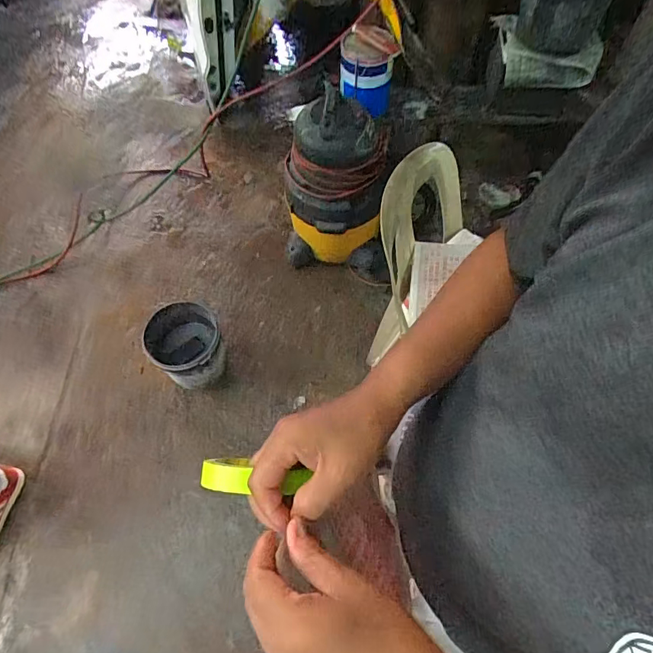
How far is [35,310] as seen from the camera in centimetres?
178.2

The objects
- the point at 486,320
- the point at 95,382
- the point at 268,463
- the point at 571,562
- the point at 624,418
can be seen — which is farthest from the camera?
the point at 95,382

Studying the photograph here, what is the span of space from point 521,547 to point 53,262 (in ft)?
6.812

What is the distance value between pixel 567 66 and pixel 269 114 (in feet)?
5.027

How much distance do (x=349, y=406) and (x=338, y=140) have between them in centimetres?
125.6

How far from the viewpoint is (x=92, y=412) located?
1559 millimetres

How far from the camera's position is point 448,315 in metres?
0.424

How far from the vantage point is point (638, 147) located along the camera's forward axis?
252 mm

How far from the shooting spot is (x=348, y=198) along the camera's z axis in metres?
1.567

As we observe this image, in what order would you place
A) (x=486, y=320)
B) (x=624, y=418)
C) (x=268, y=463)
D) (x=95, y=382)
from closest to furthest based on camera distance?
1. (x=624, y=418)
2. (x=268, y=463)
3. (x=486, y=320)
4. (x=95, y=382)

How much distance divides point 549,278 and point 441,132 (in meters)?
1.686

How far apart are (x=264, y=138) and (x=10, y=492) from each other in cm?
173.7

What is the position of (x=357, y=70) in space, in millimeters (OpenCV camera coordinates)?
(99, -814, 1454)

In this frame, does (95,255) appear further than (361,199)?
Yes

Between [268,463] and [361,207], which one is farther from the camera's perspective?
[361,207]

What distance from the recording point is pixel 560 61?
155.2cm

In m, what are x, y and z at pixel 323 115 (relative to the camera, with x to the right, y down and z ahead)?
(-0.008, -0.649, 1.403)

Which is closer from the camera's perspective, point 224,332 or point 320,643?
point 320,643

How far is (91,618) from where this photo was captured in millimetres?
1284

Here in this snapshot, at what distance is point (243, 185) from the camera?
7.214 ft

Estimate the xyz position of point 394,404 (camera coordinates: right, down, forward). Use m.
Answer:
(0.055, 0.063, 0.367)

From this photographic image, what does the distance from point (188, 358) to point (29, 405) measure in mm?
611

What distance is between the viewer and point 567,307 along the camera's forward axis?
28.1 cm
